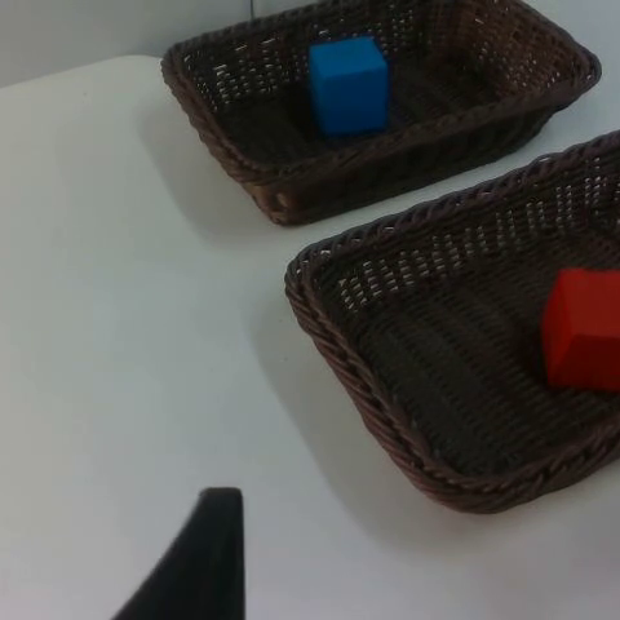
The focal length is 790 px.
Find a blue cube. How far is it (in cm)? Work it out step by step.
Position in the image: (346, 84)
Endpoints: (310, 92), (389, 82)
Span in pixels = √((389 - 310)² + (92 - 82)²) = 80 px
Physical span ≈ 5.9 cm
Distance = focal length × physical span / span in pixels = 790 × 5.9 / 80 = 58.3 cm
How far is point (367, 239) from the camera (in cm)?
48.3
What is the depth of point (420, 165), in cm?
57.1
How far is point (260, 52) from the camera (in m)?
0.637
